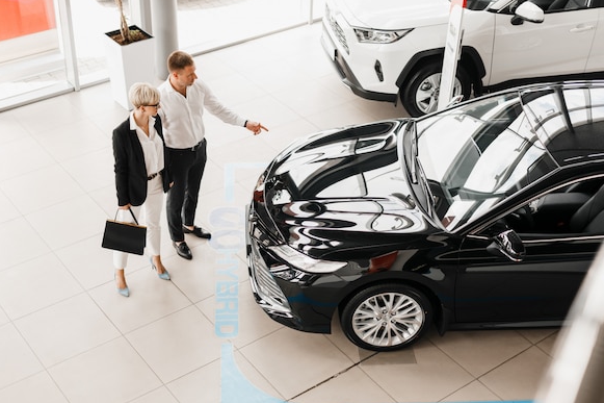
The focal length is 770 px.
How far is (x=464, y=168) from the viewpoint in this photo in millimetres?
5217

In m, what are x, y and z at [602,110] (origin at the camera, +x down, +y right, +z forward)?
(-0.61, 2.03, 5.18)

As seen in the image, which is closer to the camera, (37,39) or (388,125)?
(388,125)

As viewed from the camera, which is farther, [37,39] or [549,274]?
[37,39]

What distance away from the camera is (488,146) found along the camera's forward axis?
5.26 meters

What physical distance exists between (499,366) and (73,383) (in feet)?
9.59

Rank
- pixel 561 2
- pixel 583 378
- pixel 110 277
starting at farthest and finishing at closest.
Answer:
pixel 561 2 → pixel 110 277 → pixel 583 378

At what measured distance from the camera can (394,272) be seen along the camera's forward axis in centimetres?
494

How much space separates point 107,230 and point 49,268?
1.02 meters

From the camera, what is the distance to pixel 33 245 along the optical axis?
6.38m

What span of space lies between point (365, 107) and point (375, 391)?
4092 mm

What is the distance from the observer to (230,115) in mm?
6036

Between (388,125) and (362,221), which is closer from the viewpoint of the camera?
(362,221)

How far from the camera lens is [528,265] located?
4.89 m

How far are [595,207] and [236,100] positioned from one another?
4.57m

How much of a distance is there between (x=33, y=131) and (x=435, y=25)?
13.8 ft

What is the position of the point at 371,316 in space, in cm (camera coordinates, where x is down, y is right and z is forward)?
(77, 47, 518)

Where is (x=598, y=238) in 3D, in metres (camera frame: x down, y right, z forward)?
(0.24, 1.87, 4.86)

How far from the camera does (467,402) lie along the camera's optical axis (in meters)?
5.07

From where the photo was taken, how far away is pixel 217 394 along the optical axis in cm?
510

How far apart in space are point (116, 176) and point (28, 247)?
1660mm

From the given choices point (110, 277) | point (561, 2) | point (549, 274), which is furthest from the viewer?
point (561, 2)

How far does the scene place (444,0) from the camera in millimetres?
7666
